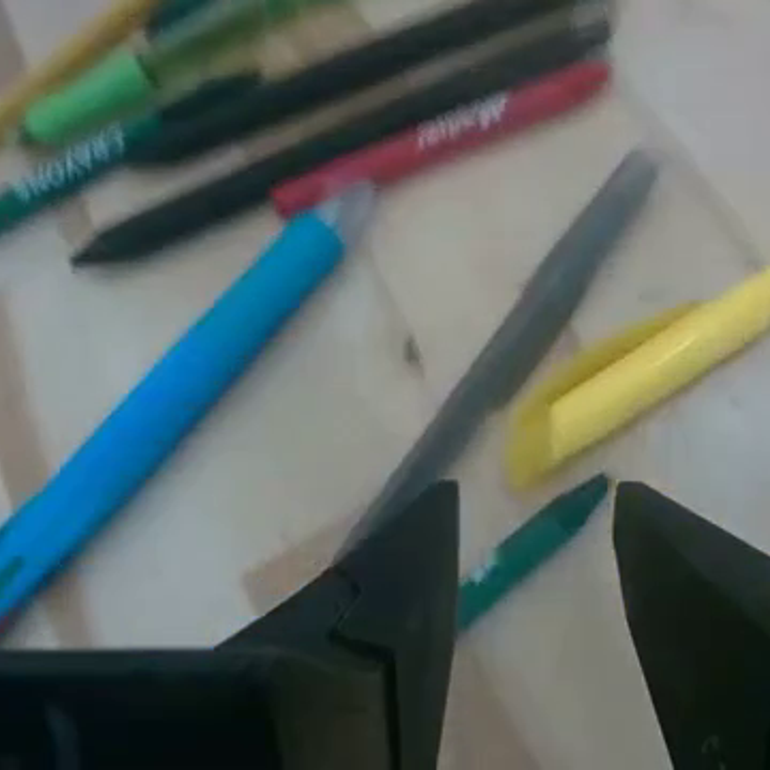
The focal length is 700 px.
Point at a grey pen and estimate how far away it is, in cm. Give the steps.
Pixel: (505, 362)
Edge pixels: (485, 347), (527, 377)
Size in pixels = √((527 - 485)² + (377 - 347)²) = 52 px
Actual size ≈ 1.1 cm
Depth = focal length × actual size / size in pixels = 700 × 1.1 / 52 = 14.8 cm
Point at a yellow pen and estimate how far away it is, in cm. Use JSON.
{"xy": [625, 375], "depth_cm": 13.8}
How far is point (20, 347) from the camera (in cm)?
17.4
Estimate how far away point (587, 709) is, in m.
0.131
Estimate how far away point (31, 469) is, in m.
0.164
